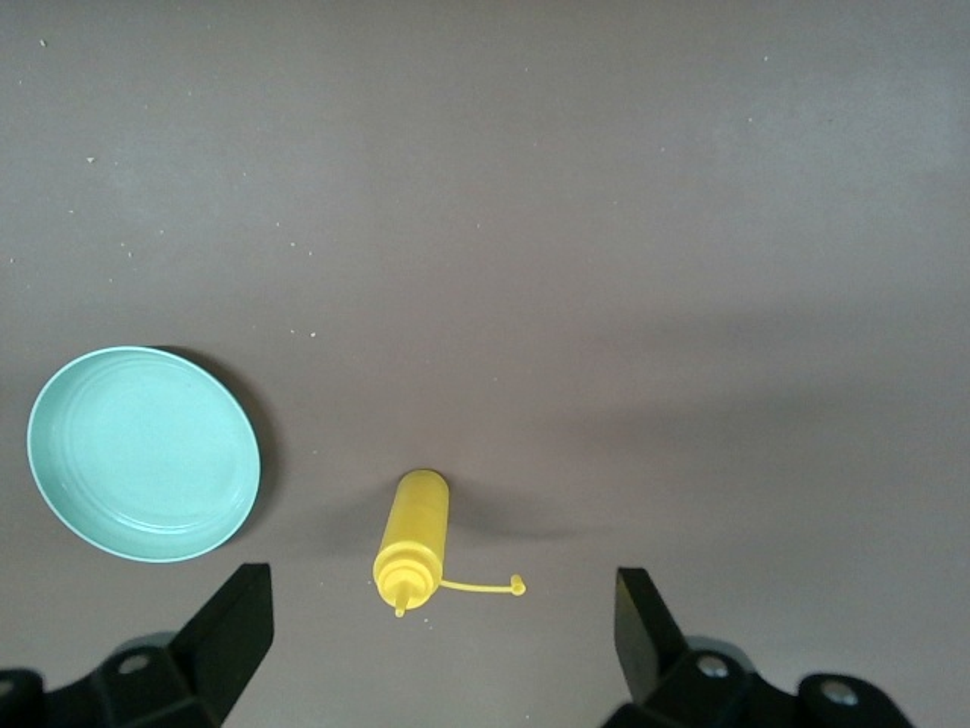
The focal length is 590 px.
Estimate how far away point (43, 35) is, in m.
0.45
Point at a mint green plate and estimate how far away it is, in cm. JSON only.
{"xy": [143, 451], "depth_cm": 52.3}
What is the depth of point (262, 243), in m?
0.49
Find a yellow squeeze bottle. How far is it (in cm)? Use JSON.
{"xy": [409, 564], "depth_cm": 37.1}
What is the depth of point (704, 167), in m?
0.48
